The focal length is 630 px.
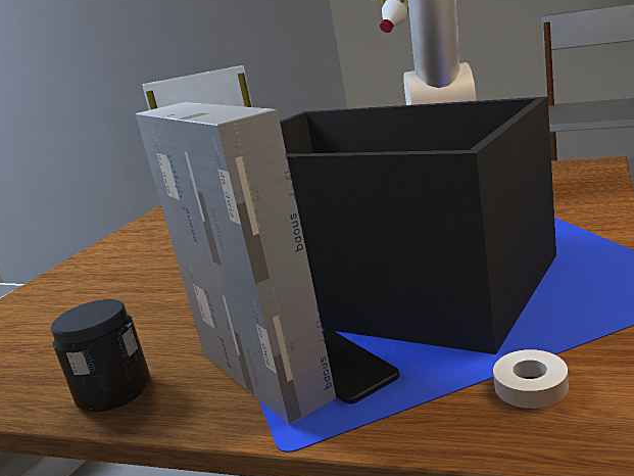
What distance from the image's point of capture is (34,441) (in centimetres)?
70.0

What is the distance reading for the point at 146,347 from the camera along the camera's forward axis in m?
0.835

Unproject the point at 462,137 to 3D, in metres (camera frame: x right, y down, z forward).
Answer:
(0.199, -0.137, 0.851)

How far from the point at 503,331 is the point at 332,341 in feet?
0.640

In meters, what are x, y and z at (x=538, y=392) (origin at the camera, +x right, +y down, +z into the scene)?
(0.200, 0.140, 0.560)

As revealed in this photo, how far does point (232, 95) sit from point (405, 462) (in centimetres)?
238.5

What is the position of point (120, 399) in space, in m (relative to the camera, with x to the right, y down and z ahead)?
(-0.210, 0.175, 0.707)

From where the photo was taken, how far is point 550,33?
267.0cm

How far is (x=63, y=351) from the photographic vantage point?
685mm

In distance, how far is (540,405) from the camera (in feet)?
1.850

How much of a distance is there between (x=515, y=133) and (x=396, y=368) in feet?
0.931

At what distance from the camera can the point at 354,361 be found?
68.7 cm

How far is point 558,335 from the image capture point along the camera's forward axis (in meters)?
0.668

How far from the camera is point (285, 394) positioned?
0.607m

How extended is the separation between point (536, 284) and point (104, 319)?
50.5cm

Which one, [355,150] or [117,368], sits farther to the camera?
[355,150]

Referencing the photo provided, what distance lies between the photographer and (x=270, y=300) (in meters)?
0.577

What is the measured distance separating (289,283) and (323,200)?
5.96 inches

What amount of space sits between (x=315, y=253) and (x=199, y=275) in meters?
0.136
